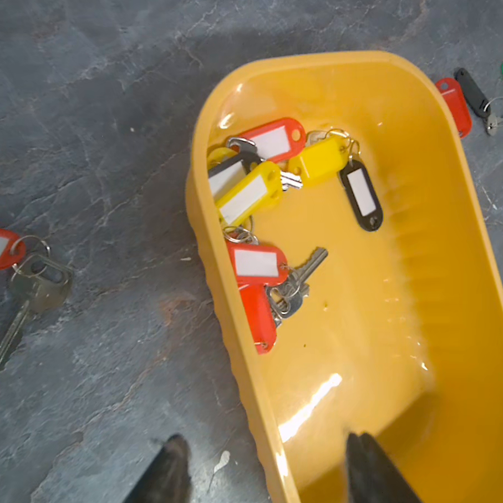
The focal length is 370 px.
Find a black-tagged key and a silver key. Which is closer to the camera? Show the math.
Black-tagged key: at (355, 176), depth ≈ 25.7 cm
Silver key: at (40, 283), depth ≈ 17.4 cm
Compare the depths: 17.4 < 25.7
Answer: silver key
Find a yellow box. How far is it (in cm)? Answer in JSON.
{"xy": [395, 359], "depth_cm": 25.9}
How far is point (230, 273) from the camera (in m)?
0.147
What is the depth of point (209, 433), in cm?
20.1
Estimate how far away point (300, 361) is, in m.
0.226
